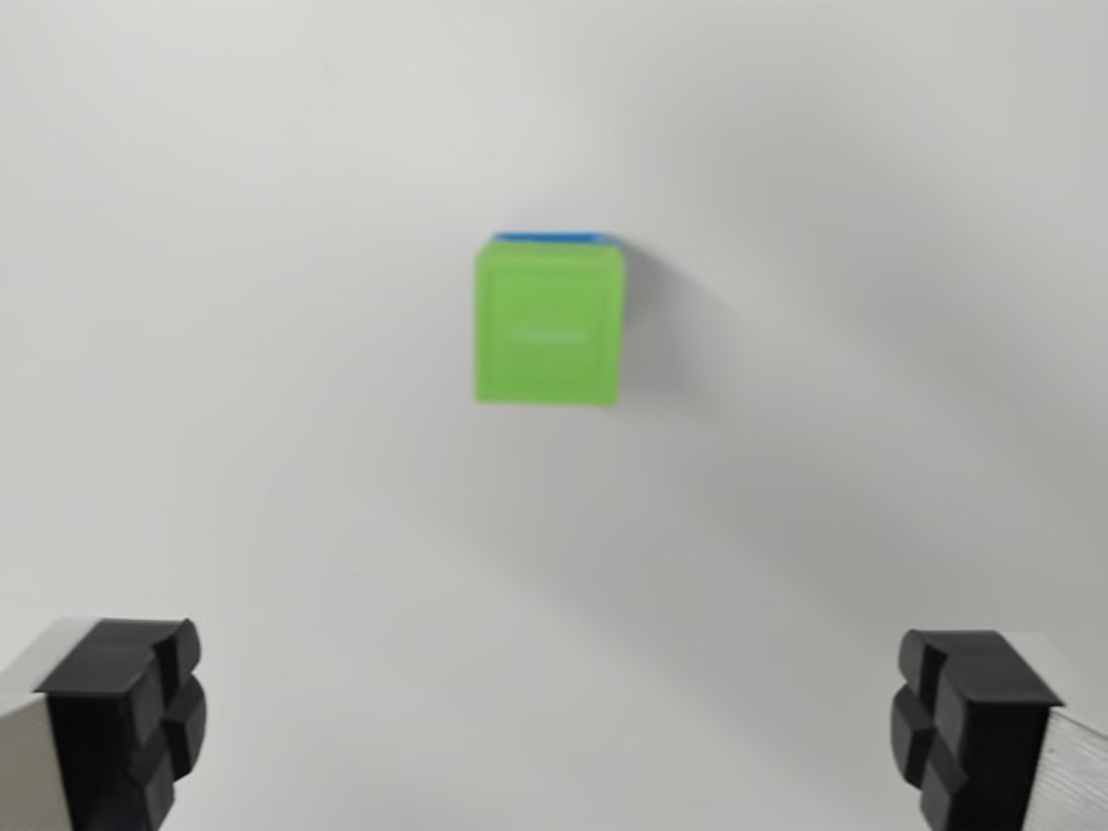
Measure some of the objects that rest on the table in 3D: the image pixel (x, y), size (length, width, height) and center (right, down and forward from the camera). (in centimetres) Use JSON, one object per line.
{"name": "green box", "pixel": [549, 307], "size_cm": [5.8, 5.3, 11.0], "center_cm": [-0.1, -4.7, 37.2]}

